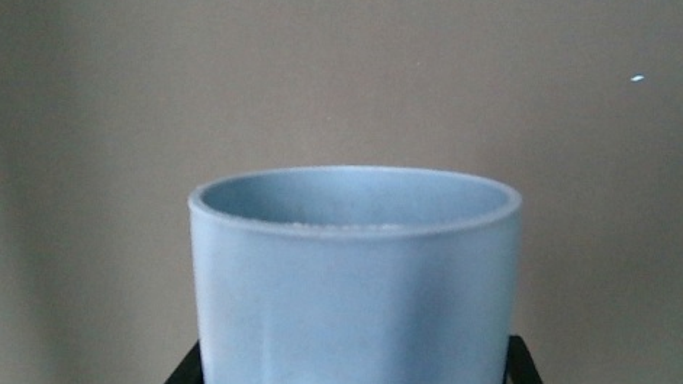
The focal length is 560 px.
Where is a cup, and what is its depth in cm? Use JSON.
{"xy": [356, 287], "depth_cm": 10.2}
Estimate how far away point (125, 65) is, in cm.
44.4
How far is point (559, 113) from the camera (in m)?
0.44
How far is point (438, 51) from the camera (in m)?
0.42
